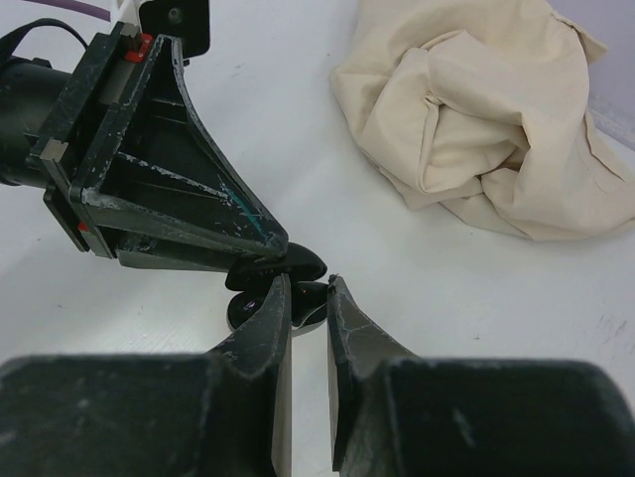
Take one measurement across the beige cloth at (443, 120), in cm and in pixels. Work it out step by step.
Real span ≈ 26.6 cm
Edges: (347, 120), (591, 120)
Span in pixels = 591 − 347 = 244 px
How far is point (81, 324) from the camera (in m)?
0.32
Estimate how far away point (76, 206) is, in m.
0.14
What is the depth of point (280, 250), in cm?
16.7
